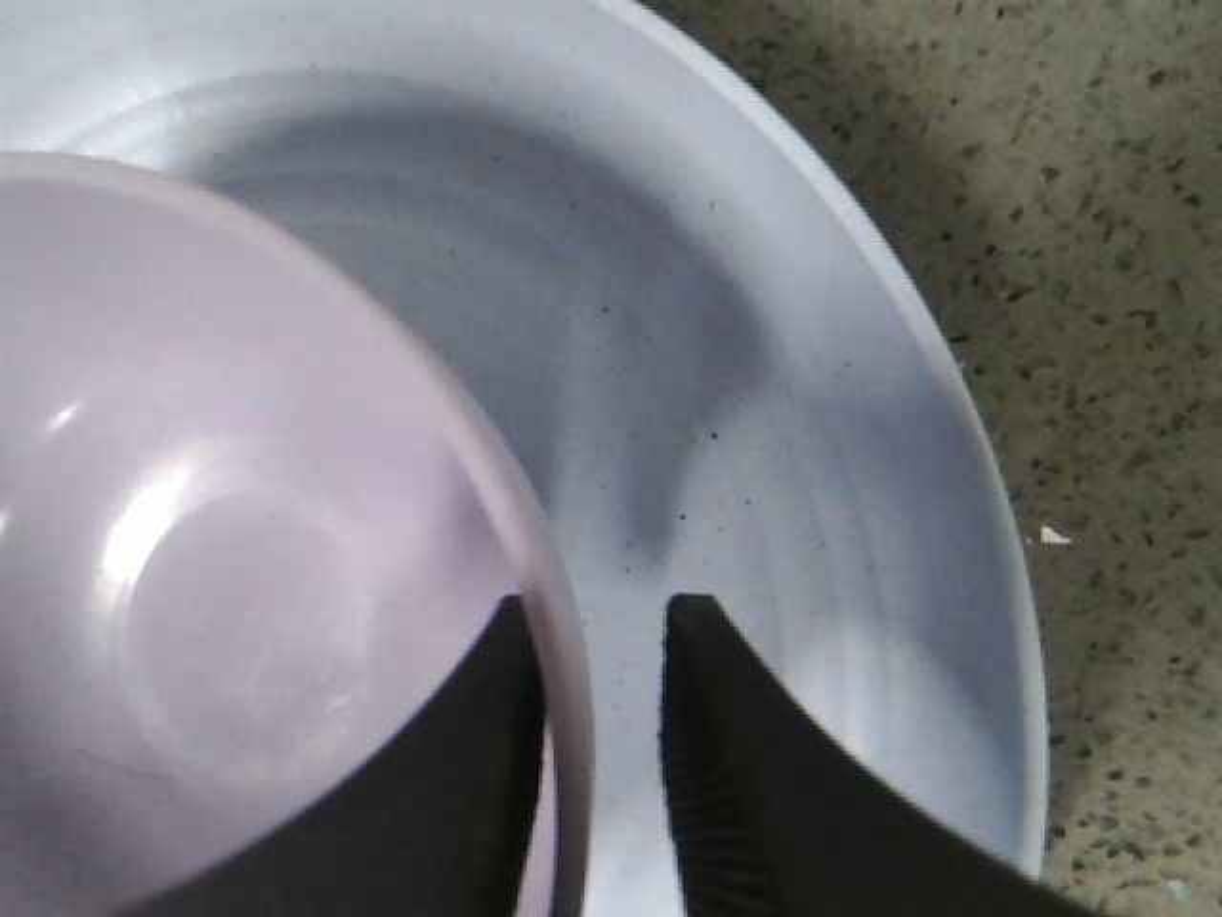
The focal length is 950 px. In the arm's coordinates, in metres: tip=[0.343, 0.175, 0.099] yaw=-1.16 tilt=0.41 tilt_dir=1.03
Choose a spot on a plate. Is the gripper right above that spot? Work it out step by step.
Plate: at (707, 358)
Going straight down, the gripper lands at: (613, 659)
Error right in the image ≈ 0.009 m
Error up in the image ≈ 0.039 m
Image right, in the arm's axes = (cos(yaw), sin(yaw)) = (cos(-1.16), sin(-1.16)) = (0.399, -0.917)
Image up, in the arm's axes = (-sin(yaw), cos(yaw)) = (0.917, 0.399)
Move = error right × image right + error up × image up = 0.009 × (0.399, -0.917) + 0.039 × (0.917, 0.399) = (0.039, 0.007) m
Goal = tip + move = (0.343, 0.175) + (0.039, 0.007) = (0.382, 0.182) m
Length of the move = √(0.039² + 0.007²) = 0.040 m
Lined up (within 0.02 m)? 0.040 ≥ 0.02, so no
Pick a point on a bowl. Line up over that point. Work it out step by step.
Bowl: at (270, 520)
Going straight down, the gripper lands at: (613, 659)
Error right in the image ≈ -0.058 m
Error up in the image ≈ 0.012 m
Image right, in the arm's axes = (cos(yaw), sin(yaw)) = (cos(-1.16), sin(-1.16)) = (0.399, -0.917)
Image up, in the arm's axes = (-sin(yaw), cos(yaw)) = (0.917, 0.399)
Move = error right × image right + error up × image up = -0.058 × (0.399, -0.917) + 0.012 × (0.917, 0.399) = (-0.012, 0.058) m
Goal = tip + move = (0.343, 0.175) + (-0.012, 0.058) = (0.331, 0.233) m
Length of the move = √((-0.012)² + 0.058²) = 0.059 m
Lined up before moving (within 0.02 m)? 0.059 ≥ 0.02, so no
